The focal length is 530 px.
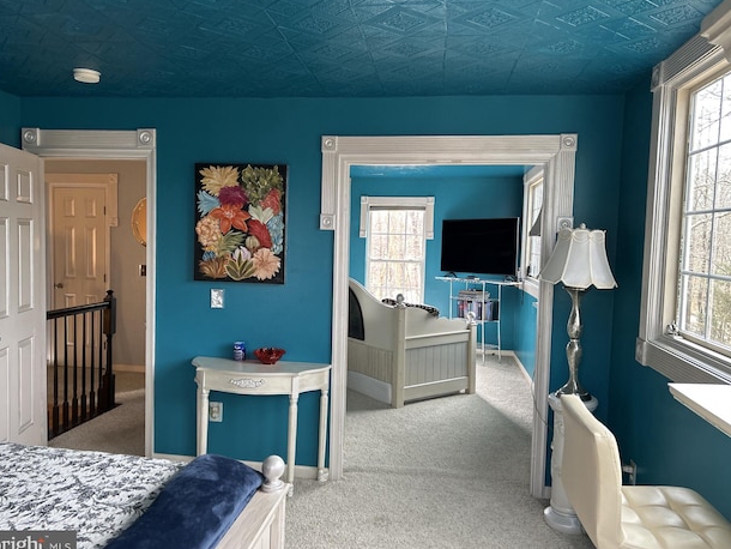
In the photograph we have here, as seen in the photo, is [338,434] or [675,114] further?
[338,434]

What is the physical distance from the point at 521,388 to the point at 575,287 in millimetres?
2965

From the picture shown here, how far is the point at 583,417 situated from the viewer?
70.3 inches

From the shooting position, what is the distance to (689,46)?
209 centimetres

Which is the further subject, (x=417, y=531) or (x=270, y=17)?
(x=417, y=531)

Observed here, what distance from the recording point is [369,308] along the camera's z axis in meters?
4.83

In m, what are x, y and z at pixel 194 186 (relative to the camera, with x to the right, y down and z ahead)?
(-1.04, -0.54, 3.21)

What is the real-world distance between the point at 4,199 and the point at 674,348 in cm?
350

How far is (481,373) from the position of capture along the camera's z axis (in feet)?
19.3

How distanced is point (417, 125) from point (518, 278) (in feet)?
12.4

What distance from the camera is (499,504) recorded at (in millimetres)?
2935

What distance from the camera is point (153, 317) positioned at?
329cm

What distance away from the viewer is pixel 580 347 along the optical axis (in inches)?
110

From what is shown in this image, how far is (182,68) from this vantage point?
2646 mm

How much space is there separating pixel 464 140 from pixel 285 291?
138cm

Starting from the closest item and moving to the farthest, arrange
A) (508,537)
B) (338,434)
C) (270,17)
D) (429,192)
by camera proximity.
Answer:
(270,17), (508,537), (338,434), (429,192)

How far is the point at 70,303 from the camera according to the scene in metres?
5.70

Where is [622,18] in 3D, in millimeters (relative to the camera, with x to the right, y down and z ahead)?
(942, -938, 1929)

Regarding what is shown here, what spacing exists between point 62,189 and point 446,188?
176 inches

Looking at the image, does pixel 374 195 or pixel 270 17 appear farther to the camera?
pixel 374 195

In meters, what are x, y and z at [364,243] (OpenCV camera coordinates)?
(-0.01, -0.41, 7.10)

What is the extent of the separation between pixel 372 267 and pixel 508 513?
4.62 meters

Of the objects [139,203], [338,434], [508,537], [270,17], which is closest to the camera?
[270,17]
